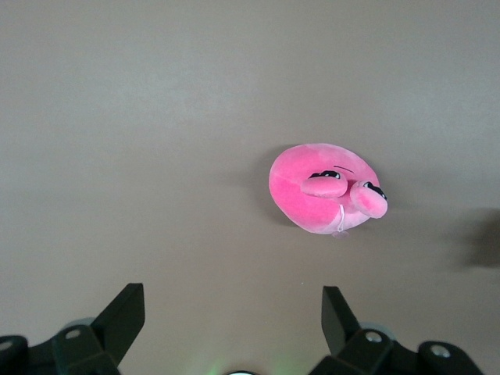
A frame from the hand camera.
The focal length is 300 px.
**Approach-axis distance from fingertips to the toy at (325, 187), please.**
0.242 m

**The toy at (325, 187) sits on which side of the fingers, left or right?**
right

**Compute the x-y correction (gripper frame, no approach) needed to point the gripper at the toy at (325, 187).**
right: 0.107 m, then up: 0.045 m

